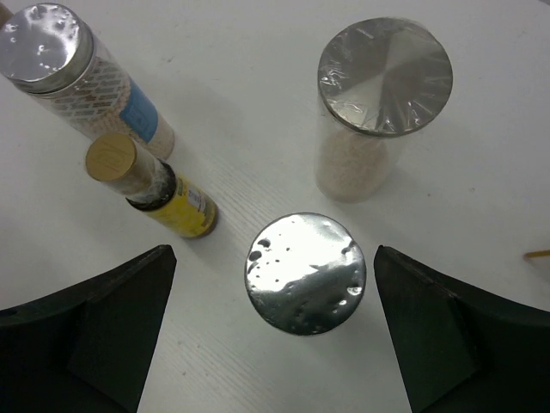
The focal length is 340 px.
When you look at this picture and think about how far things are from the camera, which would you say is nearer, the pale blue-labelled bottle at (305, 273) or pixel (149, 201)?
Answer:
the pale blue-labelled bottle at (305, 273)
How far back from pixel (510, 320) is pixel (416, 337) along the optical axis in centimeters?
Answer:
3.9 centimeters
Tell me how far into the scene pixel (455, 212) sits, measured from the camera. I need it in centimeters.
Answer:
30.0 centimeters
What is the depth value of pixel (387, 153) in centimeters?
Answer:
20.1 centimeters
How far does the camera sit from pixel (142, 231) in centimeters?
Answer:
32.0 centimeters
